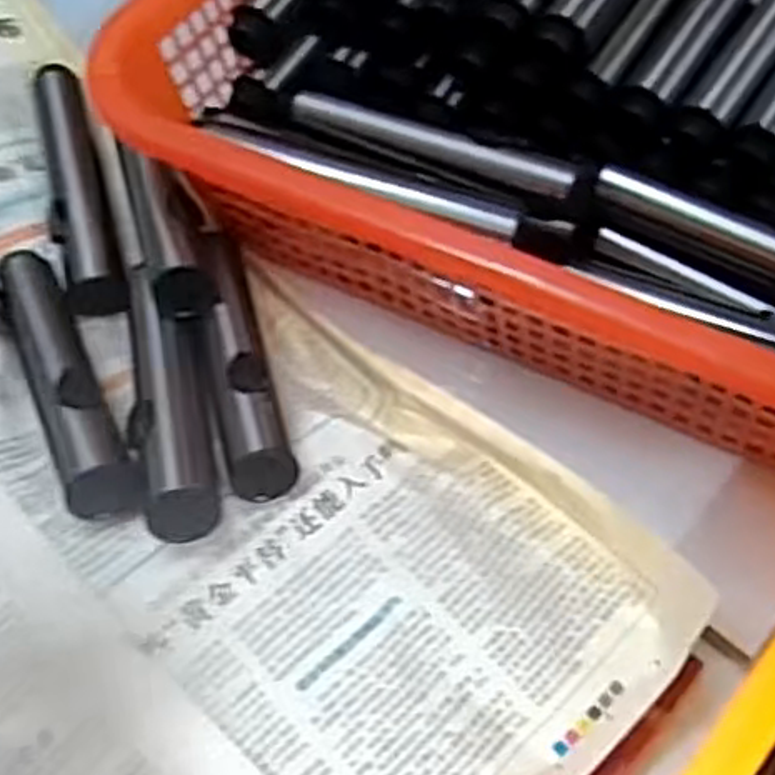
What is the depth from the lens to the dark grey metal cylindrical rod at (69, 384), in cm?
42.5
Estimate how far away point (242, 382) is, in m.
0.42
